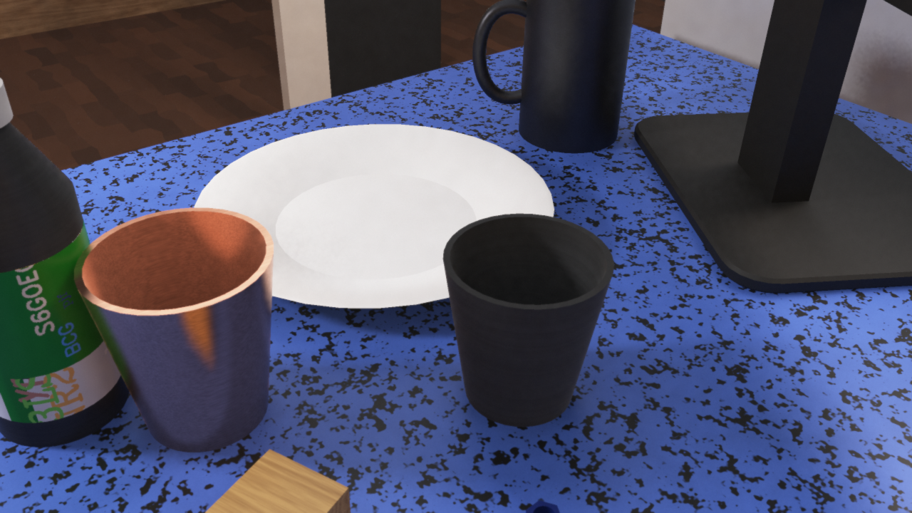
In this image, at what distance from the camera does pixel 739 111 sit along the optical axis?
26.28 inches

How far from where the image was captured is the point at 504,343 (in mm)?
340

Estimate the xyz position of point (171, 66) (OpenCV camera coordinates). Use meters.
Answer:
(-0.885, -0.590, 2.580)

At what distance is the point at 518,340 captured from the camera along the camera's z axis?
1.106ft

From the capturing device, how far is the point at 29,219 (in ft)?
1.016

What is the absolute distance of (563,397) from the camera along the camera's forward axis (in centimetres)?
37.3

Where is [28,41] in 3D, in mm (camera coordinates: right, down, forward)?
(-1416, -711, 2746)

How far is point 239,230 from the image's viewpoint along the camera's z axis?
0.363 meters

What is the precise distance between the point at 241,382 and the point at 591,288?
0.157 m

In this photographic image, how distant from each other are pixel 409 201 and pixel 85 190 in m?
0.215

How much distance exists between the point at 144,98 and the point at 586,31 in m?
2.089

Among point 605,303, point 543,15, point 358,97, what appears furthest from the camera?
point 358,97

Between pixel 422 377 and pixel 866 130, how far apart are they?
438 mm

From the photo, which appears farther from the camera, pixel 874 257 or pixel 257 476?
pixel 874 257

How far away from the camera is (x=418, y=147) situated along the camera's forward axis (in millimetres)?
577

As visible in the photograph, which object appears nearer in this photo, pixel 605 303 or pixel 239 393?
pixel 239 393

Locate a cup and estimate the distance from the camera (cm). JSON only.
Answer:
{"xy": [194, 348], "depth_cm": 31.9}

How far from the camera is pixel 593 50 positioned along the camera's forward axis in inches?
22.02
